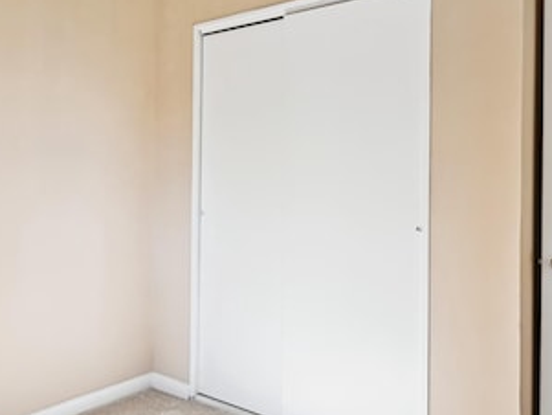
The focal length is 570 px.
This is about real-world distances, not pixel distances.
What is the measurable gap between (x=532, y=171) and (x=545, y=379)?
0.82 metres

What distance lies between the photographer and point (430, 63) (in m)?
2.48

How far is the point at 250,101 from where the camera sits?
9.92ft

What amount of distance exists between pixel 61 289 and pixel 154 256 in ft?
2.28

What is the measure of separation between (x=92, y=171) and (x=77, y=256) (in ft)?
1.52

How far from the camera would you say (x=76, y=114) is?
2.82 metres

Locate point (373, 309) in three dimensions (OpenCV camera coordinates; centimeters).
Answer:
(40, 44, 266)

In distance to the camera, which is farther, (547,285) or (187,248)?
(187,248)

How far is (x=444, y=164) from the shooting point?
2472mm

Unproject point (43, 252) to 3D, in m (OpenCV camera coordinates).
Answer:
(-1.17, 0.23, 2.69)

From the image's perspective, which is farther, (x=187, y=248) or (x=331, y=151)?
(x=187, y=248)

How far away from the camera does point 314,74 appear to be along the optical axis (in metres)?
2.76

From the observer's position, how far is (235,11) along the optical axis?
3.01 metres

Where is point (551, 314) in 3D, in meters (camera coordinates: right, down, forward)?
(1.04, 0.41, 2.52)

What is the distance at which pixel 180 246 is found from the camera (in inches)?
129

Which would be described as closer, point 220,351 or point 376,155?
point 376,155

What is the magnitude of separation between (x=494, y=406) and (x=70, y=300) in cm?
195

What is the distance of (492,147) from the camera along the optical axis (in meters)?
2.38

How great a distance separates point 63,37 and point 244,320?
177 cm

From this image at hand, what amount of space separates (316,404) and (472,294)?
92 cm

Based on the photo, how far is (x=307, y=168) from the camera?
9.21 ft
